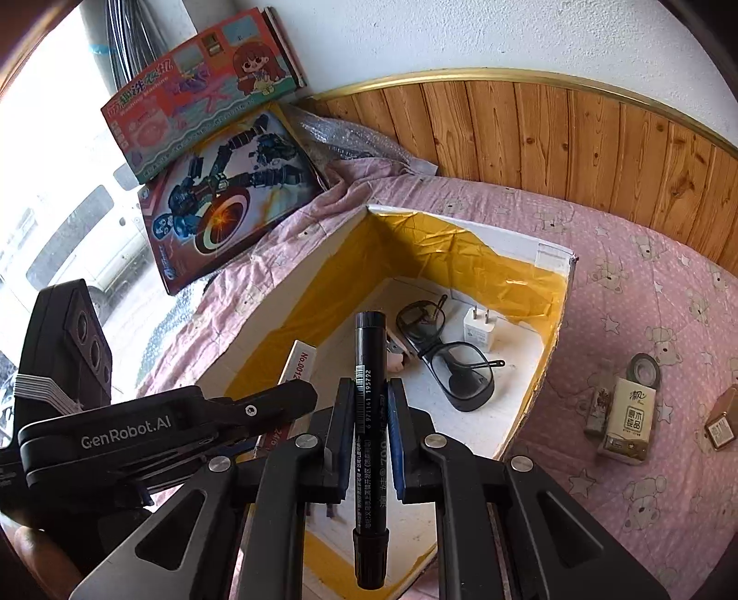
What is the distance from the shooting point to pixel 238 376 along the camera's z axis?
0.811 ft

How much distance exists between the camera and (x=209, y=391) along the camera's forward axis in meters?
0.222

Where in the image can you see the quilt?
(646, 286)

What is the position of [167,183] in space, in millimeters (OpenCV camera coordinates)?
(-498, -322, 517)

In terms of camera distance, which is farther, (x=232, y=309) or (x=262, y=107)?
(x=262, y=107)

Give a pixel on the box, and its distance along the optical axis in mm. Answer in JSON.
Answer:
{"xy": [551, 296], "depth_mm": 222}

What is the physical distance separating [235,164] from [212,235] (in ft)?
0.569

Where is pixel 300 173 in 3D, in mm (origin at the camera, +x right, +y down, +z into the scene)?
(-147, -300, 547)

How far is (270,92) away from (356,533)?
800mm

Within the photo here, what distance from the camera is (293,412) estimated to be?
12.5 centimetres

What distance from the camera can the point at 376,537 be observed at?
9.3 centimetres

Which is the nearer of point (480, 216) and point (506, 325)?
point (506, 325)

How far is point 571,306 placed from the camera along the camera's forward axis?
27.7cm

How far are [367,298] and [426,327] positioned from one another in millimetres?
89

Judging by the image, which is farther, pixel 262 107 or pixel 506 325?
pixel 262 107

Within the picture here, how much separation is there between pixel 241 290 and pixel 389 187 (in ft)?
1.160

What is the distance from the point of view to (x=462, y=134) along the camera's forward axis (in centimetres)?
44.2

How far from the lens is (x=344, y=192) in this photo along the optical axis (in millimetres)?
567

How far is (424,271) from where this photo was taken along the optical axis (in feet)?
1.073
